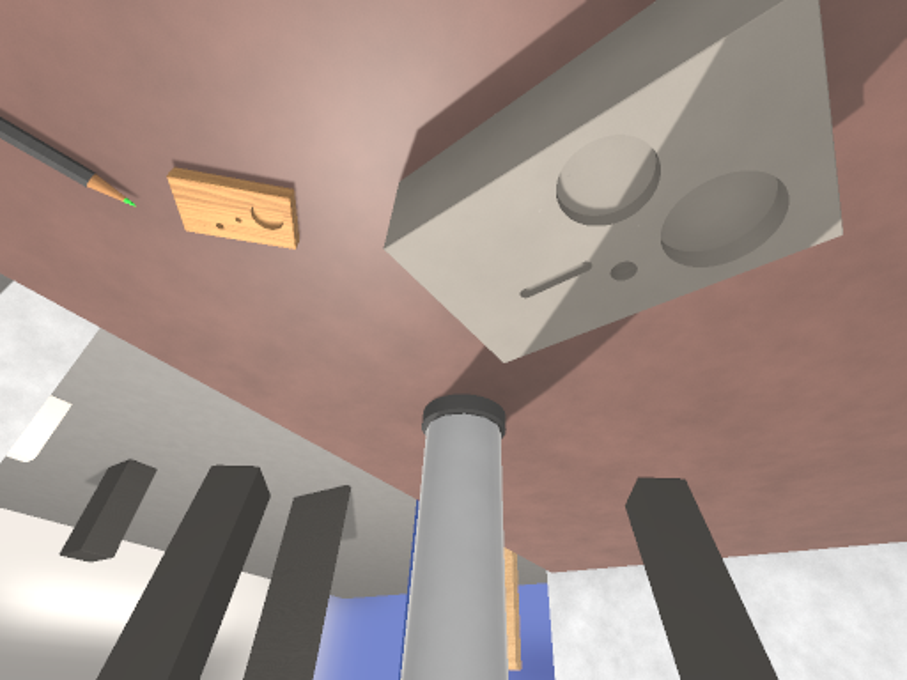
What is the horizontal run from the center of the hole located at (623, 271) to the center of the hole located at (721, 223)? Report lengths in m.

0.048 meters

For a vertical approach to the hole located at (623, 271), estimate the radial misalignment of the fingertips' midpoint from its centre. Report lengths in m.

0.100 meters

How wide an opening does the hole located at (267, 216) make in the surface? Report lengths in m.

0.020 meters

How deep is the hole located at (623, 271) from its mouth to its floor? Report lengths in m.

0.010 meters

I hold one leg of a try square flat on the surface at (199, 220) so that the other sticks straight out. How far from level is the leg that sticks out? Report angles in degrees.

90°

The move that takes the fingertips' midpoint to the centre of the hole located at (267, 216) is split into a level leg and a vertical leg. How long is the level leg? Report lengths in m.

0.143 meters

